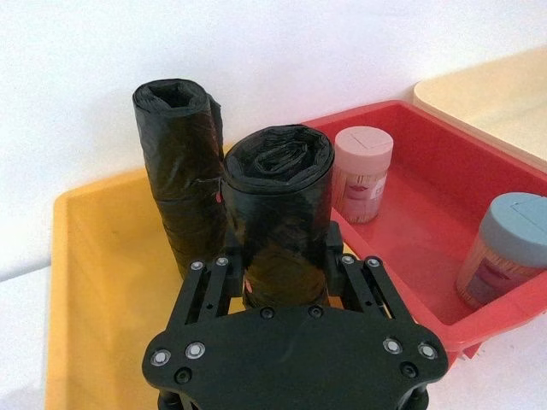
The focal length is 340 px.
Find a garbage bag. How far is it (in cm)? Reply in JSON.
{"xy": [278, 170], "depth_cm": 14.9}
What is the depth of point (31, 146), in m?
0.248
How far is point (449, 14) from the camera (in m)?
0.385
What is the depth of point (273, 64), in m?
0.307
